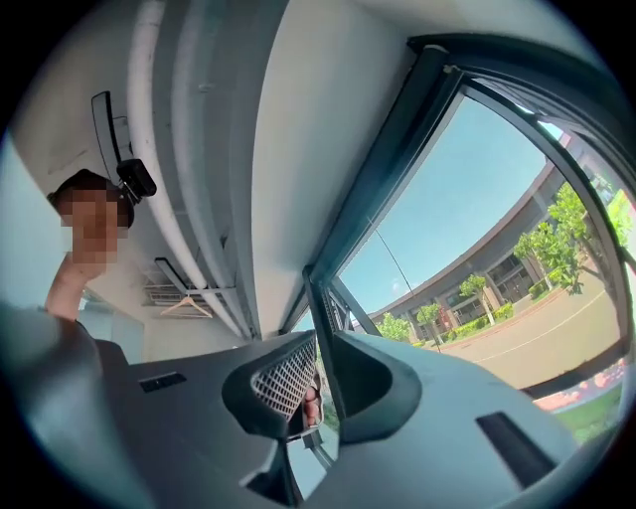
The depth of point <274, 240> is 494 mm.
From the lens, point <267, 309> is about 1055 mm away.
The camera is separated from point <265, 322> by 1348 mm.
Going straight from point <274, 240> to point <265, 322> covers 1152 mm.
For point <381, 167> versus point <279, 234>, the deeper object is point <279, 234>.
